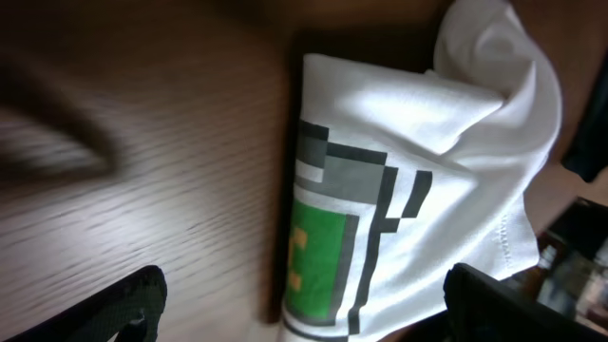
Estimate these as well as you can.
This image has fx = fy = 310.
**Question:** What does the arm have to do, in the gripper's frame, to bring its fingertips to the white cloth located at x=461, y=123? Use cm. Number only. Count right and down and forward as positive.
**Answer:** (7.2, -3.0, 6.6)

